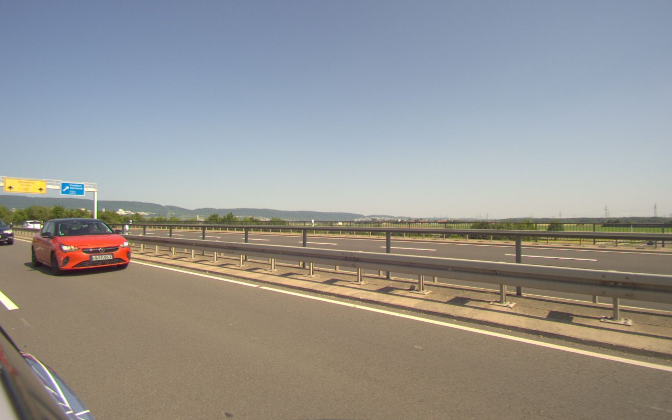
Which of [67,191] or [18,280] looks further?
[67,191]

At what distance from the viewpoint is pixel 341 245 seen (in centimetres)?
2033

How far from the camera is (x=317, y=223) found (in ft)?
93.9

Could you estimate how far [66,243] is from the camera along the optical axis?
1025 cm

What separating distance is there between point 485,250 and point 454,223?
5330 mm

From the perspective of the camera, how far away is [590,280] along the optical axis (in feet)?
14.1

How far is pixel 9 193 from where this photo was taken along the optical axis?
177 ft

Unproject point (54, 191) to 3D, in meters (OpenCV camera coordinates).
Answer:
(-46.30, -2.81, 58.39)

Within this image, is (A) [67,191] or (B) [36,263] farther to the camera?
(A) [67,191]

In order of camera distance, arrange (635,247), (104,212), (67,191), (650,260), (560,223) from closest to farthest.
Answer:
(650,260)
(635,247)
(560,223)
(67,191)
(104,212)

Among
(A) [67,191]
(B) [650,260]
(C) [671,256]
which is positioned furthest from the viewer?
(A) [67,191]

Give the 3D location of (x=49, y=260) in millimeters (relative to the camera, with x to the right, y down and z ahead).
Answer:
(-8060, 1454, 10025)

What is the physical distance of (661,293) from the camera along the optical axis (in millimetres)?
3852

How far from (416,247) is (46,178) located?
2558 inches

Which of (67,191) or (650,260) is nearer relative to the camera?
(650,260)

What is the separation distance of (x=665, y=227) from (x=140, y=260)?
21.3 metres

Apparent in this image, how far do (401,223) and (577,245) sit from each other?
389 inches

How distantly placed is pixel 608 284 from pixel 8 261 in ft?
56.3

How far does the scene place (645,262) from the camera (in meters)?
11.5

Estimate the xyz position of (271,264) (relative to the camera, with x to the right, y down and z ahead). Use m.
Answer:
(-2.11, 1.93, 12.51)

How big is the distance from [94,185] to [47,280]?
65272mm

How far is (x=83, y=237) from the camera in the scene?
1079cm

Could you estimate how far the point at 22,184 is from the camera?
55189 millimetres
